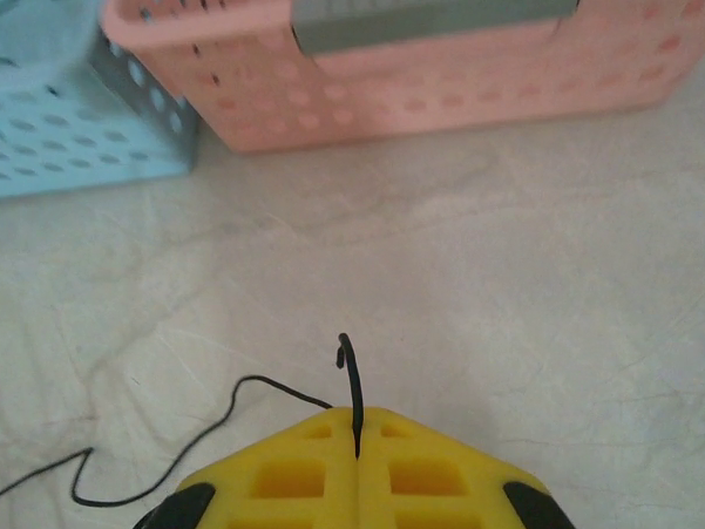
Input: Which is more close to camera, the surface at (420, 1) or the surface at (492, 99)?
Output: The surface at (420, 1)
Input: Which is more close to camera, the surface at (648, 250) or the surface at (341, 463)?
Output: The surface at (341, 463)
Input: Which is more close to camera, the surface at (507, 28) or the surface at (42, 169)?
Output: The surface at (507, 28)
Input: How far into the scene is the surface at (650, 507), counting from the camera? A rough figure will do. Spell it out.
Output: Fourteen centimetres
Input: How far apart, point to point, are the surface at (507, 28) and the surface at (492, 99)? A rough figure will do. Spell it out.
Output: Four centimetres
